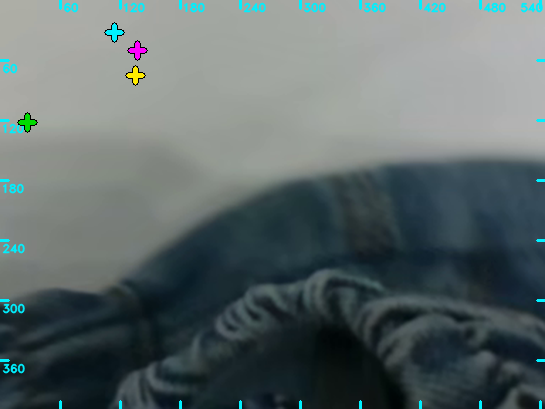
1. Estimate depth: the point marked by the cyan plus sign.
0.167 m
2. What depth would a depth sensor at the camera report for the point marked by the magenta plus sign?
0.168 m
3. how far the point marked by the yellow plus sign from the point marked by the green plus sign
0.023 m
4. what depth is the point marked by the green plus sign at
0.159 m
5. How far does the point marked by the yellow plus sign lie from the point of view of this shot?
0.168 m
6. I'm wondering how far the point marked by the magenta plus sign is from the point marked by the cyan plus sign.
0.006 m
